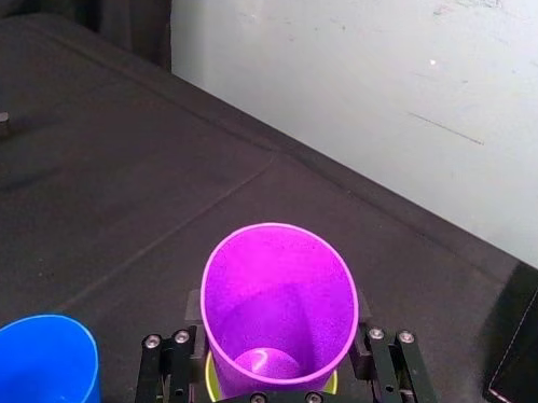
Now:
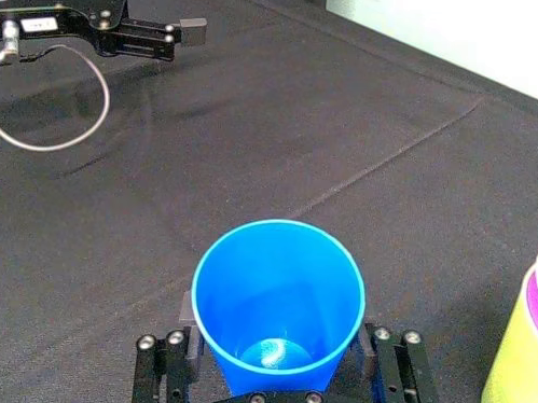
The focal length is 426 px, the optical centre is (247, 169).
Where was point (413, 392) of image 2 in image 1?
on the gripper
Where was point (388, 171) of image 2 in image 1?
[190, 231]
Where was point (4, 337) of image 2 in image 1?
out of view
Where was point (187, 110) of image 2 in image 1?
[12, 182]
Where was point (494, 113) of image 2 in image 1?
[285, 169]
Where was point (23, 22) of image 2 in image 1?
out of view
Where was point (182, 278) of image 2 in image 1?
out of view
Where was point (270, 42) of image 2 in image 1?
[103, 104]
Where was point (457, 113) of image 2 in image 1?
[256, 171]
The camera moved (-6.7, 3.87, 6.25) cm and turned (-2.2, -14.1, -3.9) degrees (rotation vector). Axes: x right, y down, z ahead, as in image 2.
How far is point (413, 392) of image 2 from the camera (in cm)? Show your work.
Same point in image 1: it moves with the camera, so can't triangulate
Depth by eye ~ 14.0 cm
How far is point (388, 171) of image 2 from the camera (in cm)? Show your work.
Same point in image 1: (190, 231)
Lens distortion: small
Without the rotation = (190, 231) rotated by (2.2, 14.1, 3.9) degrees = (292, 214)
Disparity in x = 292 - 388 = -96 px
Pixels from centre = 292 - 247 = 45 px
Depth = (focal length * move right - pixels from centre * move ahead) / disparity = (426 * (-6.7) - 45 * 6.25) / (-96) = (-2854.2 - 281.25) / (-96) = -3135.45 / (-96) = 32.7 cm
